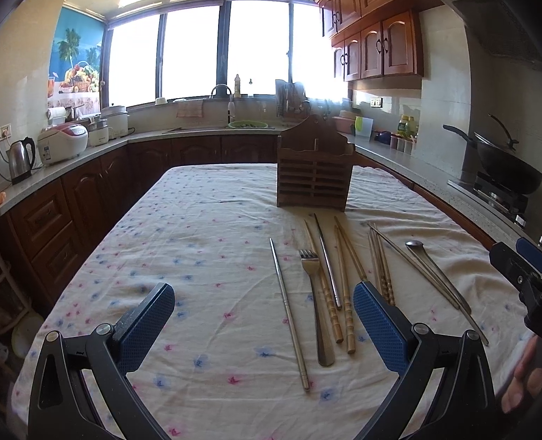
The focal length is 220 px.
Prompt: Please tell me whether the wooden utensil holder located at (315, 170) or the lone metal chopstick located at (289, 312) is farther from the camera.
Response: The wooden utensil holder is more distant.

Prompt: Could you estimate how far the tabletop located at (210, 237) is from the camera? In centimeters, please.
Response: Approximately 32.8 cm.

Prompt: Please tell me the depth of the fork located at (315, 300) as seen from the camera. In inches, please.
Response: Looks like 9.0 in.

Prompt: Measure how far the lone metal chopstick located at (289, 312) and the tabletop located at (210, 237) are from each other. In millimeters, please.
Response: The distance is about 178 mm.

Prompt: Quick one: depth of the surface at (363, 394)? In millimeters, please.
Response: It's 125 mm away.

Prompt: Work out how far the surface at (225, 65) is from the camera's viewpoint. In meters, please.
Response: Approximately 1.700 m.

